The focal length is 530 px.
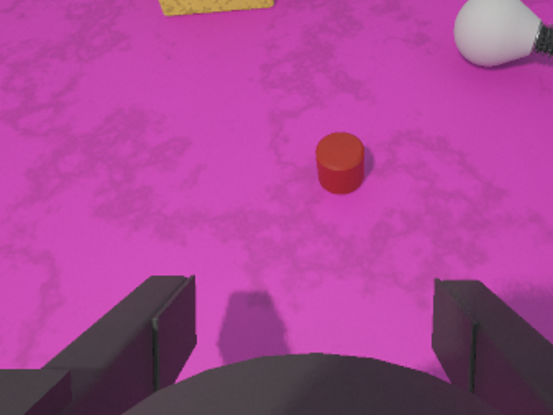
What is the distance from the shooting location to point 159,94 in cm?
28.6

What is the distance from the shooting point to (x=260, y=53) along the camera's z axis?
0.965 ft

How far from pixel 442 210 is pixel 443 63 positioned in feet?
0.304

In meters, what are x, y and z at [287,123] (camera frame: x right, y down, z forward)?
(0.006, -0.042, 0.264)

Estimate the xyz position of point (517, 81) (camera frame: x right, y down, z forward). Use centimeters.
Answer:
(12.3, -6.4, 25.9)

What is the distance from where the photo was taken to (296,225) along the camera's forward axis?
23.2cm

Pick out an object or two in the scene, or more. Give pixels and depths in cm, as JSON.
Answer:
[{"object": "bulb", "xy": [506, 31], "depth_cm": 24.0}, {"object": "cylinder", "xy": [340, 163], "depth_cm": 22.1}]

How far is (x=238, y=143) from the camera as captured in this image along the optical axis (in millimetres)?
261

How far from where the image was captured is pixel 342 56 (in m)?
0.285

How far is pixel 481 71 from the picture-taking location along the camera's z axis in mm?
266

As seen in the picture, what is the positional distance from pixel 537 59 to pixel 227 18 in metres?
0.176

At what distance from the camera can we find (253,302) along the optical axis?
0.215 metres

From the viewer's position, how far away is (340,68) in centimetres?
28.0
